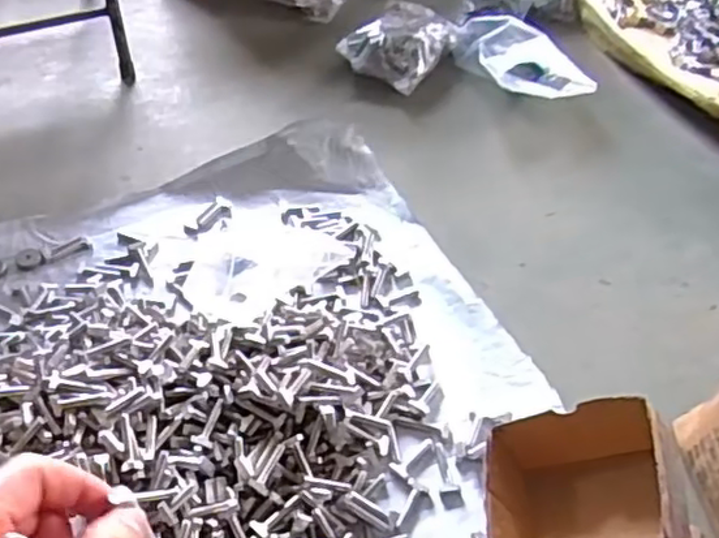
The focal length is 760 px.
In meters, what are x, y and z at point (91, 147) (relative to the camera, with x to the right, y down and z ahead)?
(-0.384, -0.174, 1.060)

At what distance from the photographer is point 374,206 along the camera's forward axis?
102.4 centimetres

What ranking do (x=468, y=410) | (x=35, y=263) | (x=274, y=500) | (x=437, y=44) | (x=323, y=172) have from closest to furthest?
(x=274, y=500), (x=468, y=410), (x=35, y=263), (x=323, y=172), (x=437, y=44)

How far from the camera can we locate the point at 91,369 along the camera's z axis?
2.344 ft

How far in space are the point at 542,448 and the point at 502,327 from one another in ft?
0.658

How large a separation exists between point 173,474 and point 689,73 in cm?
98.2

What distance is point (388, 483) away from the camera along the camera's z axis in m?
0.750

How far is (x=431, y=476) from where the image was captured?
2.495 feet

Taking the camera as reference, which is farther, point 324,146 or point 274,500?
point 324,146

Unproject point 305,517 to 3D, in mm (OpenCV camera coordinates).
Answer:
(-51, 232, 690)

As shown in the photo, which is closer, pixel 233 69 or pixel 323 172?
pixel 323 172

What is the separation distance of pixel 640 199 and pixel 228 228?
54.6 centimetres

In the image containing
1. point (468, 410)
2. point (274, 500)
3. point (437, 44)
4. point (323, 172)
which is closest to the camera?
point (274, 500)

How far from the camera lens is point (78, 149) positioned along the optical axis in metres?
1.053

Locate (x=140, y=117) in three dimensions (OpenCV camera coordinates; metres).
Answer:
(-0.333, -0.228, 1.128)

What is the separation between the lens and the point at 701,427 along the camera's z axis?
2.526 feet

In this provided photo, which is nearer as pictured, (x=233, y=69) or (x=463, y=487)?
(x=463, y=487)

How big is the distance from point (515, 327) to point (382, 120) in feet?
1.362

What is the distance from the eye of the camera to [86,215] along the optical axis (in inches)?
38.20

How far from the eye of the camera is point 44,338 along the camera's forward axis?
773 millimetres

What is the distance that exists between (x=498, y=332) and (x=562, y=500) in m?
0.219

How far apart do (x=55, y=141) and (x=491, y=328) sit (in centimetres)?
66.6

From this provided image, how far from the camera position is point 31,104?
1.124 m
